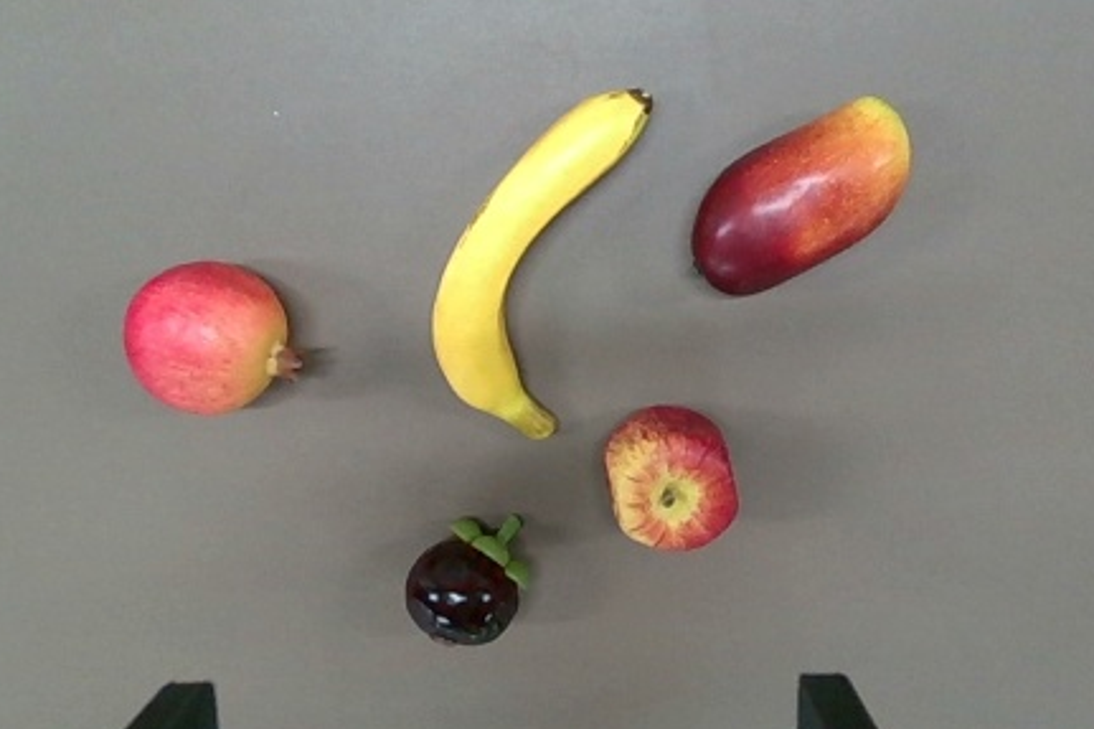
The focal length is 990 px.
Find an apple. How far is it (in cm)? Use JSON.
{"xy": [671, 478], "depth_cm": 48.8}
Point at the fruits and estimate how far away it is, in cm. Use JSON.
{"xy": [463, 593], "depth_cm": 51.7}
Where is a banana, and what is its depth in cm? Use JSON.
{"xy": [516, 245], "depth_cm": 49.1}
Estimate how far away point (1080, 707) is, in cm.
57.9
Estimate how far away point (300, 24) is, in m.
0.502
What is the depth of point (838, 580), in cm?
56.4
